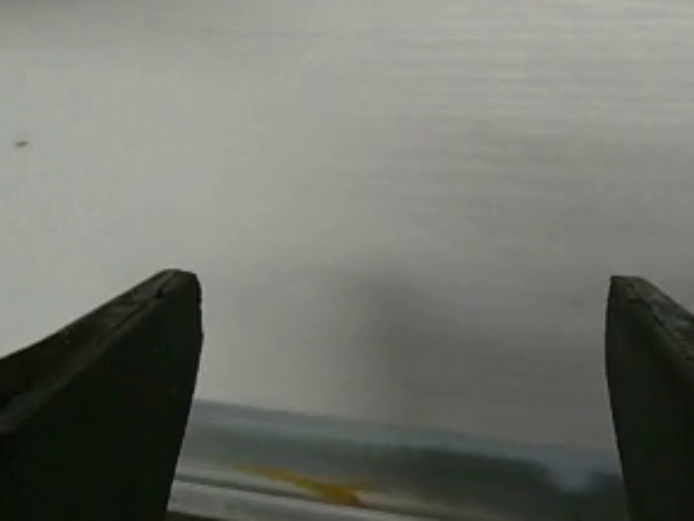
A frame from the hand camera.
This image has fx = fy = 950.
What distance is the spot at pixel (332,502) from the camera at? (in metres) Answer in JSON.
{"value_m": 0.247}
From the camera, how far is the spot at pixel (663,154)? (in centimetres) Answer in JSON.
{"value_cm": 19.5}
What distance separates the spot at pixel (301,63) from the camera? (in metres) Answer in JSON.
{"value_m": 0.212}
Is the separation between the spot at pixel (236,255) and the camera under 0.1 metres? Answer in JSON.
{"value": false}
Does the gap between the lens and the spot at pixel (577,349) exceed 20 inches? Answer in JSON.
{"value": false}
